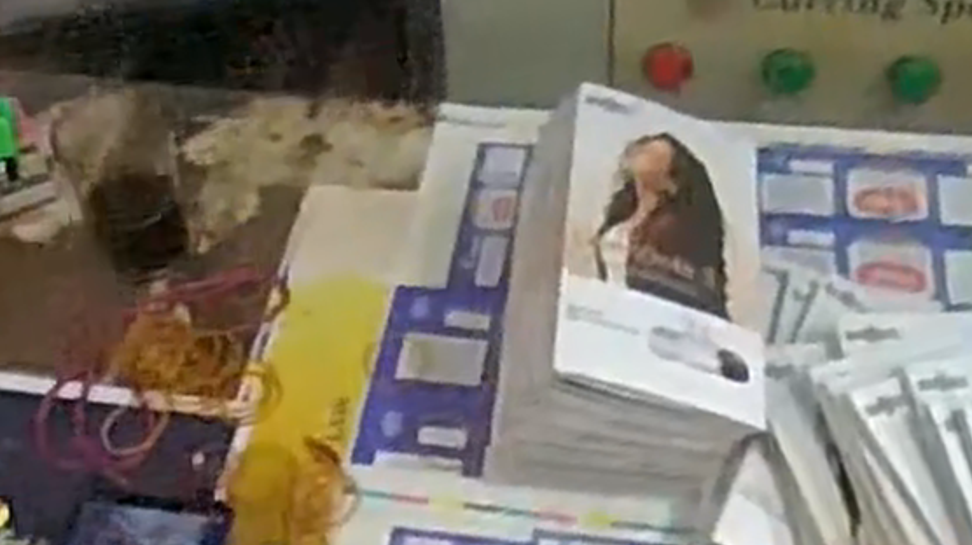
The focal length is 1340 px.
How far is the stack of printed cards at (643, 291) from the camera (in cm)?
66.6
